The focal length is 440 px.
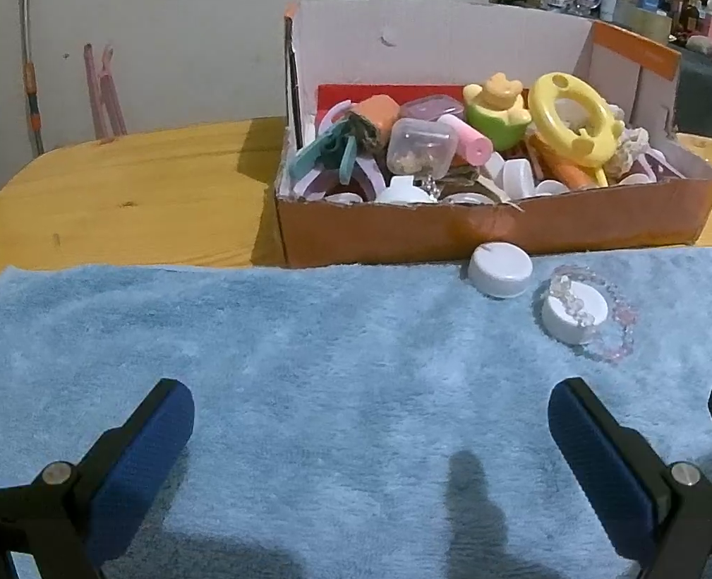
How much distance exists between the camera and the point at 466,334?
0.616 ft

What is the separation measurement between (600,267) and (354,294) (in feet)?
0.452

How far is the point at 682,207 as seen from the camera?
0.672 ft

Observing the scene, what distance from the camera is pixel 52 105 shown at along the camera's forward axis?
1.053 meters

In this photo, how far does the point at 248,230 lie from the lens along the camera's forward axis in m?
0.258

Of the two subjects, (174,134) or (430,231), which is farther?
(174,134)

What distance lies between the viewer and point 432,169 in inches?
8.53

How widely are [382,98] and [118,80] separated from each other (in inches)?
46.90

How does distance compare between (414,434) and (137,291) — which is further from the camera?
(137,291)

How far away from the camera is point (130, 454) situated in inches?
3.00

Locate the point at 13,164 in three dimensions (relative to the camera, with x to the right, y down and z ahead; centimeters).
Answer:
(-125.3, -42.0, 115.6)

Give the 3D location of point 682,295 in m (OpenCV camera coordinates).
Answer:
(0.184, 0.007, 0.195)

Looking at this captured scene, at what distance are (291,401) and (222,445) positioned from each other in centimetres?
3.3

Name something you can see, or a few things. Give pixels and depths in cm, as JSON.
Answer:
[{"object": "wooden desk", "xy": [135, 198], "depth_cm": 29.3}, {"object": "blue towel", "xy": [298, 367], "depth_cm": 17.8}]

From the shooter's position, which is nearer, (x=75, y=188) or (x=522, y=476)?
(x=522, y=476)

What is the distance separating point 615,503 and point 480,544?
0.068 meters

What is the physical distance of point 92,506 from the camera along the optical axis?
59mm

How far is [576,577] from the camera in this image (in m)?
0.106
